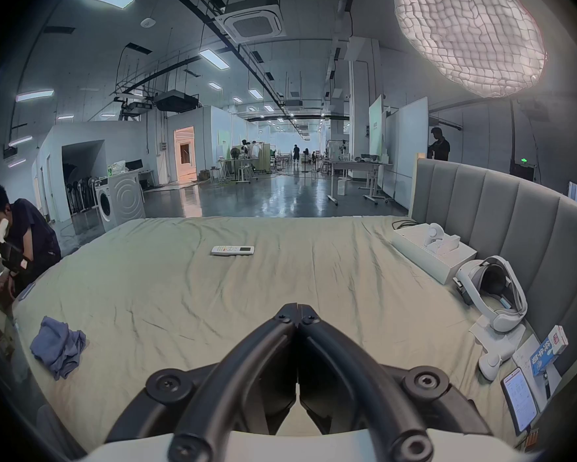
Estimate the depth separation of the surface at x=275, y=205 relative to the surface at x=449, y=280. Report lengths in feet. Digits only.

9.5

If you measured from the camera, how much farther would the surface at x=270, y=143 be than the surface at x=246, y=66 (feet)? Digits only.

8.5

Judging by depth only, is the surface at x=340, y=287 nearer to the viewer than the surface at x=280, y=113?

yes

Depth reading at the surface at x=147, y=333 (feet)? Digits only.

1.0

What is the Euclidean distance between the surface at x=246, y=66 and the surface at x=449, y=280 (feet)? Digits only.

21.0

